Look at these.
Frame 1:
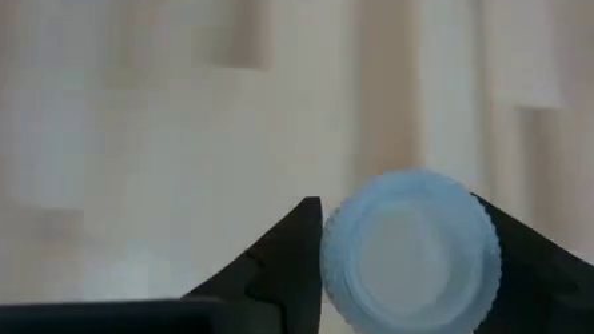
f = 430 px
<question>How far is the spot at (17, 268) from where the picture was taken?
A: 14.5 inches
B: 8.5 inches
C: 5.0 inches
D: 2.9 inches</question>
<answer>B: 8.5 inches</answer>
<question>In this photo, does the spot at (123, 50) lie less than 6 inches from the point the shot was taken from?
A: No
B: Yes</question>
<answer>A: No</answer>
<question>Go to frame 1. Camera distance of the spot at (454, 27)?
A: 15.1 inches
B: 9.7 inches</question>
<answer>B: 9.7 inches</answer>
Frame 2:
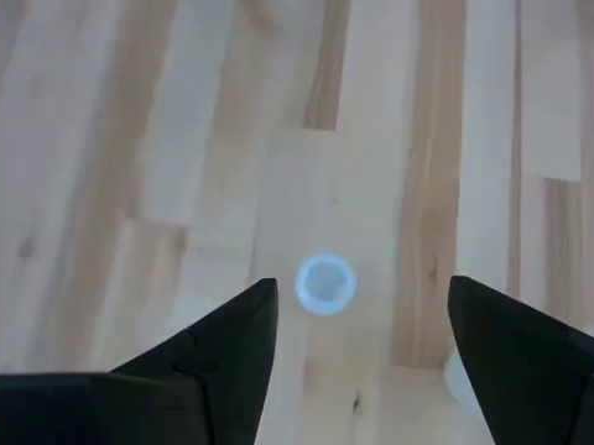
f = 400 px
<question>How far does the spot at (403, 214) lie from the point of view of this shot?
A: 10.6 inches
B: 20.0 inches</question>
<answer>A: 10.6 inches</answer>
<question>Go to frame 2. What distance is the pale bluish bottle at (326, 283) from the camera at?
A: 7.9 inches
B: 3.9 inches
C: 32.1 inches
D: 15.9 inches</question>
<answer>A: 7.9 inches</answer>
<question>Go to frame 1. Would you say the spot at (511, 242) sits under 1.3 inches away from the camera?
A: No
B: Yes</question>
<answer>A: No</answer>
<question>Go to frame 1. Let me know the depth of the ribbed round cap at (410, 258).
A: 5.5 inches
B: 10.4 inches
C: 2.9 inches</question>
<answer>C: 2.9 inches</answer>
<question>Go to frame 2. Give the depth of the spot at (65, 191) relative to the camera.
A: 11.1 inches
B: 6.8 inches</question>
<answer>A: 11.1 inches</answer>
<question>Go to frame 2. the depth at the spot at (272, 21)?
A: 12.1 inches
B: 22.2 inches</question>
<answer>A: 12.1 inches</answer>
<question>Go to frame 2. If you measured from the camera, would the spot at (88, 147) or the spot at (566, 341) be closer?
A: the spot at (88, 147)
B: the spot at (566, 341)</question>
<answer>B: the spot at (566, 341)</answer>
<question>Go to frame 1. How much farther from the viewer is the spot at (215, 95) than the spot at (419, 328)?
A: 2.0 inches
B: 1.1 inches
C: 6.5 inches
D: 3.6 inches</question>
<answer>C: 6.5 inches</answer>
